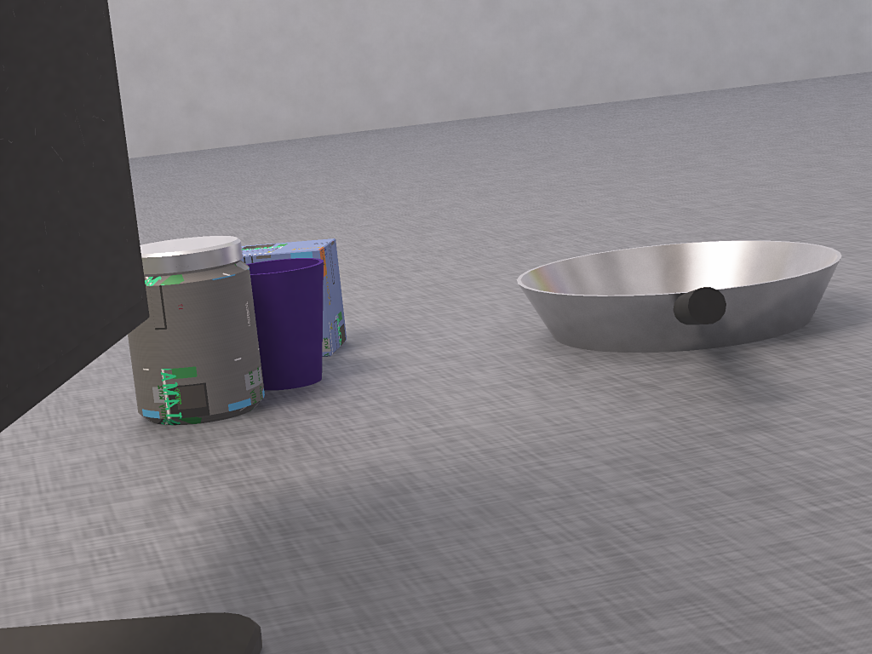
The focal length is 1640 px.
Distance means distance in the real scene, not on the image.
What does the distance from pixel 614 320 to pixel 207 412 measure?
11.38 inches

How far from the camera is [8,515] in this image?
89.5 cm

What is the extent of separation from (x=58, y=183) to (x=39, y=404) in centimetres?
50.6

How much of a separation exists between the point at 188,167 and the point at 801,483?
282.9 centimetres

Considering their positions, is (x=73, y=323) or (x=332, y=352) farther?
(x=332, y=352)

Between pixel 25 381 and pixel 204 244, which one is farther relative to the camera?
pixel 204 244

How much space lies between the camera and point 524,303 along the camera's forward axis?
1.400 meters

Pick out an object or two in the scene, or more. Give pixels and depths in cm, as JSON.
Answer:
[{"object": "cup", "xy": [289, 320], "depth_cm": 113.5}, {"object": "pan", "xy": [669, 311], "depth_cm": 112.2}]

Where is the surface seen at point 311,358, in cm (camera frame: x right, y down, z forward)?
(-8.7, 2.2, 115.1)

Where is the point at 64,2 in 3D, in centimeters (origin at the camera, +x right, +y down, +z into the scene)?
(-16.7, -14.6, 74.0)

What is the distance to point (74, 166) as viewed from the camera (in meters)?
0.734

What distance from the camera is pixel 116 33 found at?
157.49 inches

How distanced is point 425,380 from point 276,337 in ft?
0.352

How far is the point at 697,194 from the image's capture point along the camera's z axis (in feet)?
6.786

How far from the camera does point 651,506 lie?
0.795 m

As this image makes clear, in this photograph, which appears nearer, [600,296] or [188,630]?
[188,630]

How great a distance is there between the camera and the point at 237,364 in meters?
1.071

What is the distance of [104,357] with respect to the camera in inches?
53.03
